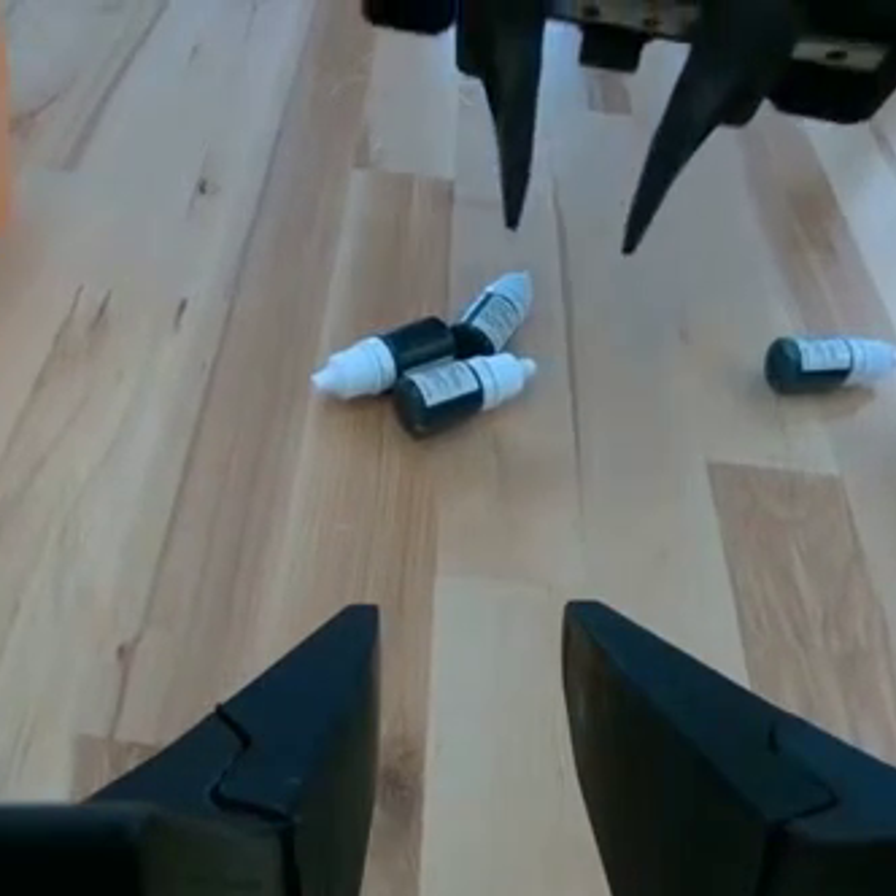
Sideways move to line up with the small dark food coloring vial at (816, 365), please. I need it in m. 0.133 metres to the right
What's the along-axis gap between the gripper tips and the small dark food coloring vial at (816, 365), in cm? 20.2 centimetres
